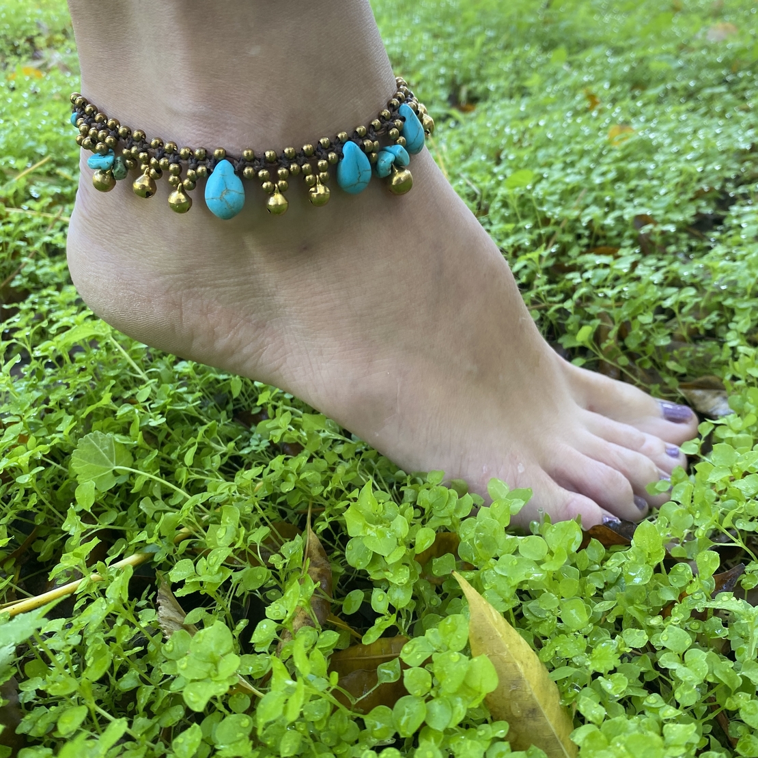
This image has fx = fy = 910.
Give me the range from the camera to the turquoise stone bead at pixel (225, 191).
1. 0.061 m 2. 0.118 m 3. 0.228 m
3.

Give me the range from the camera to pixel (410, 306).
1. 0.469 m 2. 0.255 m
2.

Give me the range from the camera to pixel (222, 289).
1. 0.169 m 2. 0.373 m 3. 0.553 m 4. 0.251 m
4.

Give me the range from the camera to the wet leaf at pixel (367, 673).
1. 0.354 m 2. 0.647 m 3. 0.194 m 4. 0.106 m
3.

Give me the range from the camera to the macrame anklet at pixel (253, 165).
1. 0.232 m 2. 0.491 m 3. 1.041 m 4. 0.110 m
1.

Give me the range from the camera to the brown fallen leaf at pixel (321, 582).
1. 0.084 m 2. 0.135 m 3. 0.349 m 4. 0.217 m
4.

